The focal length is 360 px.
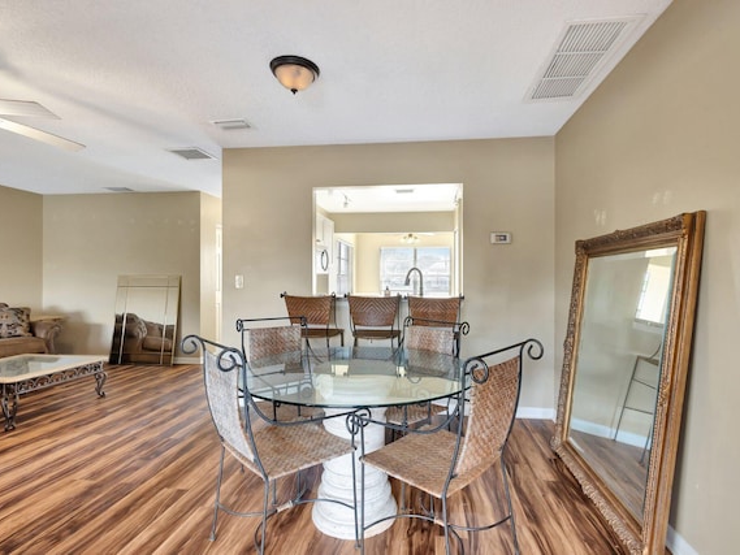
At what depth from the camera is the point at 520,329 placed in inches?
124

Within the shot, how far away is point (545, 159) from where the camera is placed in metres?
3.10

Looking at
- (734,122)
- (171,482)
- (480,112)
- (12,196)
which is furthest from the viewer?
(12,196)

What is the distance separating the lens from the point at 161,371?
4996mm

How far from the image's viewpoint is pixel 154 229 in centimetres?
551

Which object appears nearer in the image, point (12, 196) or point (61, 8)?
point (61, 8)

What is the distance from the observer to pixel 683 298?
1.40 metres

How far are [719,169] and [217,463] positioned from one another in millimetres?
2991

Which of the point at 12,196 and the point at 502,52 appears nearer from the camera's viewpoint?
the point at 502,52

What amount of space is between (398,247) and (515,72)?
19.6ft

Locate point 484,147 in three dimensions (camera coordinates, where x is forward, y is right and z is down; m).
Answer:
(3.20, 1.03, -1.16)

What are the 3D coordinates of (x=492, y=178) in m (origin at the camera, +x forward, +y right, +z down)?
(3.19, 1.09, -0.88)

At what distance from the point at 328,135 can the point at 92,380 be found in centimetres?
395

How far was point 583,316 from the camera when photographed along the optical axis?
7.51ft

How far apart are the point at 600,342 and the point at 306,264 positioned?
248 cm

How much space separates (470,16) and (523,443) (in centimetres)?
269

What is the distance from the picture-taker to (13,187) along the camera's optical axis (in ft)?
17.5

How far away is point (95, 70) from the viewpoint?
2.27m

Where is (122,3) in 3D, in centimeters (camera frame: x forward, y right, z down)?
(171, -112, -125)

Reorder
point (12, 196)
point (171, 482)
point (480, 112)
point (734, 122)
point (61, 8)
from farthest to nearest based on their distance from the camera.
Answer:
1. point (12, 196)
2. point (480, 112)
3. point (171, 482)
4. point (61, 8)
5. point (734, 122)

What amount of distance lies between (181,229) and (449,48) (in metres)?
4.74

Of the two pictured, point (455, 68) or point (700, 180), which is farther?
point (455, 68)

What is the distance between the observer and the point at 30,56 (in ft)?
7.00
